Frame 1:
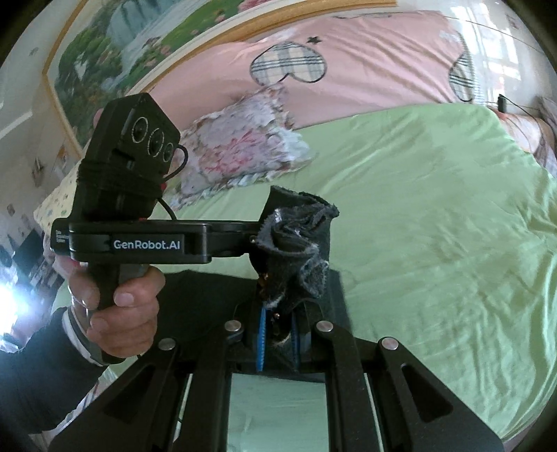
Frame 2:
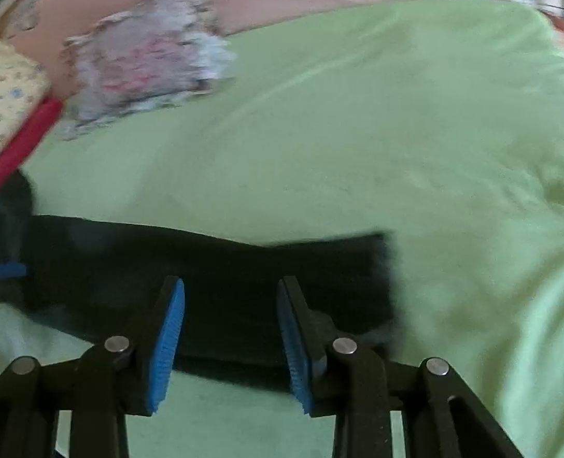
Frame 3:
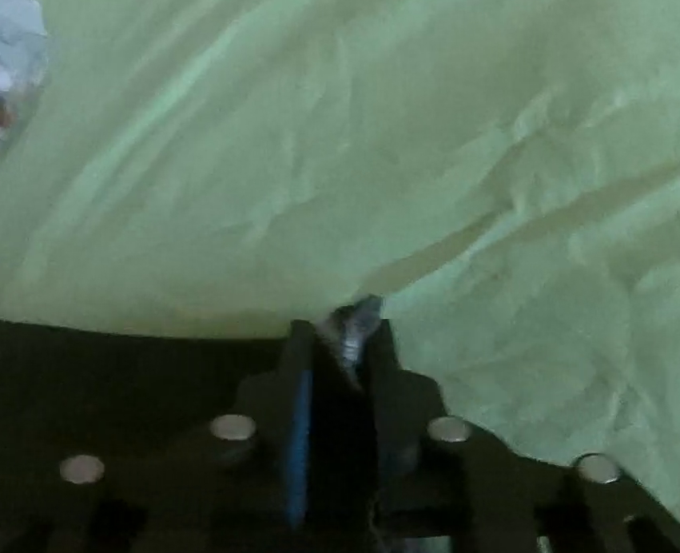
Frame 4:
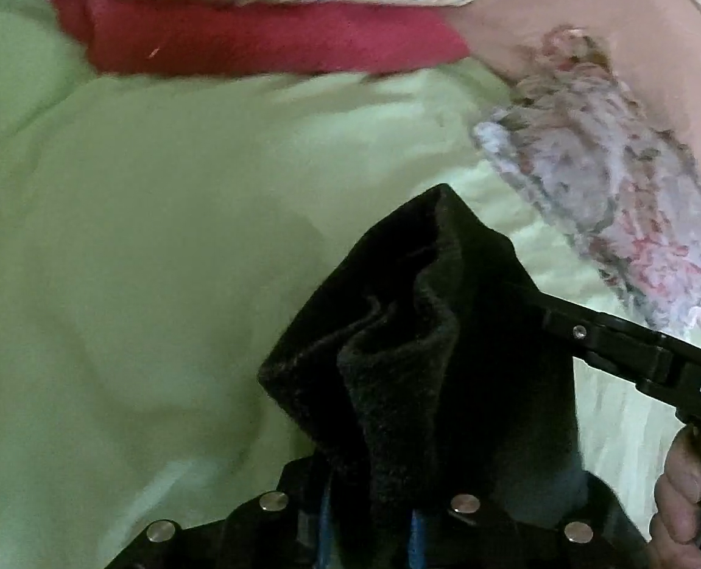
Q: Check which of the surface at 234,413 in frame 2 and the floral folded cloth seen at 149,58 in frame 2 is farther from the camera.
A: floral folded cloth seen at 149,58 in frame 2
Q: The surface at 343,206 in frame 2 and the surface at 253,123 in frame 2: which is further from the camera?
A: surface at 253,123 in frame 2
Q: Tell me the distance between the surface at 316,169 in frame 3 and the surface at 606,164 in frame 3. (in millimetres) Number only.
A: 92
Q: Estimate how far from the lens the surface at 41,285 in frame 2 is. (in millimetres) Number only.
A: 286
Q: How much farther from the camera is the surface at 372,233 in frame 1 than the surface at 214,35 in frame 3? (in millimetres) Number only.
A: 78
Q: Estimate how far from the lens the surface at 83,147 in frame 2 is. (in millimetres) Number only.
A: 545
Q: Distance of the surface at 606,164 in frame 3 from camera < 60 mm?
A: Nope.
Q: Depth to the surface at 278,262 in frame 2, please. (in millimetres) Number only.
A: 215
